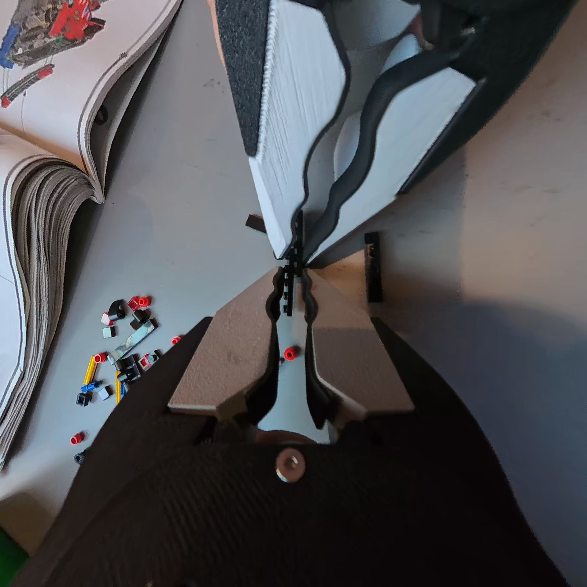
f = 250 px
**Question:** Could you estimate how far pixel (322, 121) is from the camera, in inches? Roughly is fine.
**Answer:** 3 inches

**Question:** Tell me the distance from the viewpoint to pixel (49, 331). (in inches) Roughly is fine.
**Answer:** 8 inches

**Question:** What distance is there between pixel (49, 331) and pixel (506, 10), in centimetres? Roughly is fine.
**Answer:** 30 centimetres

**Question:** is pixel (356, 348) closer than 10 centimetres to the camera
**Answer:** Yes

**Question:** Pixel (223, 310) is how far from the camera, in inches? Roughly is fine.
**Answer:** 4 inches

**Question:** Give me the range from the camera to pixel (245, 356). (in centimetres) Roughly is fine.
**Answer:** 8 centimetres

